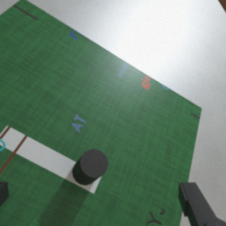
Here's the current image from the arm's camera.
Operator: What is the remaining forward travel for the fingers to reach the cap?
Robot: Estimated 0.6 in.
